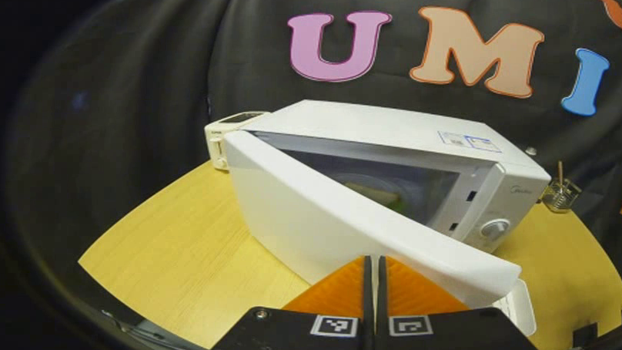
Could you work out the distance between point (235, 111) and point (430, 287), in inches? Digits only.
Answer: 33.6
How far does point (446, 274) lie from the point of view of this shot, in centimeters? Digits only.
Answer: 10.9
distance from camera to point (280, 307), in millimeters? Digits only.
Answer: 294
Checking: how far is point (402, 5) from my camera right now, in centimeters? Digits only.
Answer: 46.4
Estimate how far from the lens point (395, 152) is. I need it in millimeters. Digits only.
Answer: 269
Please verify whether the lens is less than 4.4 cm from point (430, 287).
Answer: no
